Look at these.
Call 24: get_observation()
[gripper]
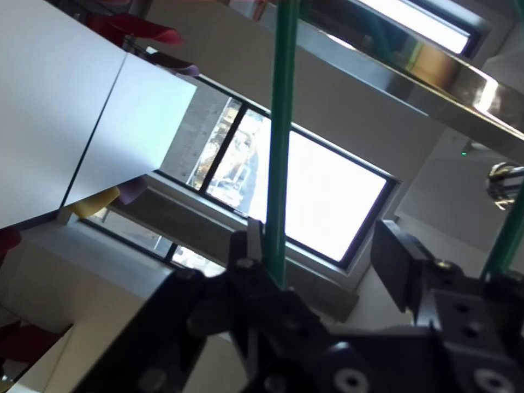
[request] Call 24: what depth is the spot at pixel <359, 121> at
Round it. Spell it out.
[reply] Three hundred forty centimetres
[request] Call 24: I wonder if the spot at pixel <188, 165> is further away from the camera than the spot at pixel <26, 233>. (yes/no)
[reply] Yes
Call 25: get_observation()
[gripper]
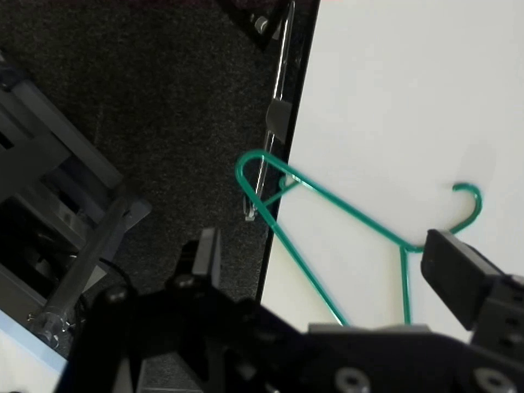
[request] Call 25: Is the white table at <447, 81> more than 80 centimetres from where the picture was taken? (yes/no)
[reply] No
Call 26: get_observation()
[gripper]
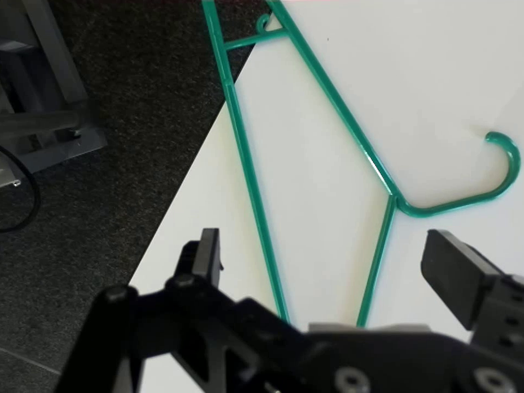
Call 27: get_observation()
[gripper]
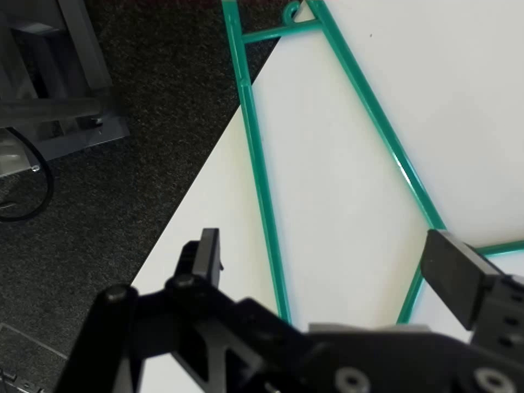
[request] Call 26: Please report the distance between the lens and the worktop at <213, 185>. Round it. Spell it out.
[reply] Thirty-one centimetres
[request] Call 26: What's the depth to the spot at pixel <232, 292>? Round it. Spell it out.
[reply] Thirty-four centimetres
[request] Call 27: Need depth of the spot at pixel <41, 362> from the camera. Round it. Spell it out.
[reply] One hundred eighteen centimetres
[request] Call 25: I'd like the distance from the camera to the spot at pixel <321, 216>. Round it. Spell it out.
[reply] Forty-five centimetres
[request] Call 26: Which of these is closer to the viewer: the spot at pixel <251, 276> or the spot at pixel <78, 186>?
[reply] The spot at pixel <251, 276>
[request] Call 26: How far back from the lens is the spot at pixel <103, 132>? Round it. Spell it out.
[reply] Ninety-nine centimetres
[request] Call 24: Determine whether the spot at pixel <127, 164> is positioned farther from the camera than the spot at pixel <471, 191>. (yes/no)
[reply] Yes
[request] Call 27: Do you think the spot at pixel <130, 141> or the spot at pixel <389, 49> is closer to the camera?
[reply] The spot at pixel <389, 49>
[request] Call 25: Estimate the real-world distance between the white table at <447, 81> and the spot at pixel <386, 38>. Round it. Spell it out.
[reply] Nine centimetres
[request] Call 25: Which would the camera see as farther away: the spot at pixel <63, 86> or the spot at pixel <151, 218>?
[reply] The spot at pixel <151, 218>
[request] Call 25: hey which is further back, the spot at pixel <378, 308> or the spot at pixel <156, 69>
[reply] The spot at pixel <156, 69>
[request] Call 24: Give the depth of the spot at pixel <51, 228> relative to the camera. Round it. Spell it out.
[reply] Three hundred twenty-nine centimetres
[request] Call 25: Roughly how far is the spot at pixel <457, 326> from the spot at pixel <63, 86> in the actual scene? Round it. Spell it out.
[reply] One hundred eight centimetres
